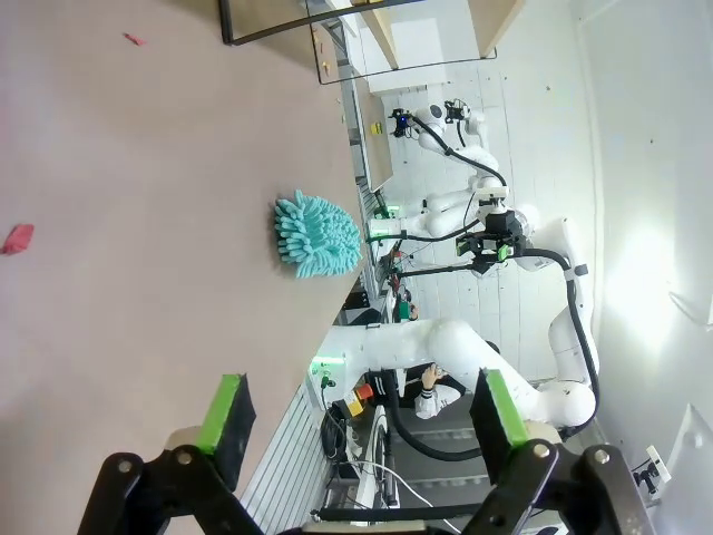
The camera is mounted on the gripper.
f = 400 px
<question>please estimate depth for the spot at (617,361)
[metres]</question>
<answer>3.04 m</answer>
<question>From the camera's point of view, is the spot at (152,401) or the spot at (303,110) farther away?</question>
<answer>The spot at (303,110)</answer>
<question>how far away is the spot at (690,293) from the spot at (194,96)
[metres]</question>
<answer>2.87 m</answer>
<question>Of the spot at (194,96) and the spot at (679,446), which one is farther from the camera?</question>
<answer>The spot at (679,446)</answer>
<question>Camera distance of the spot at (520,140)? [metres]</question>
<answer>3.24 m</answer>
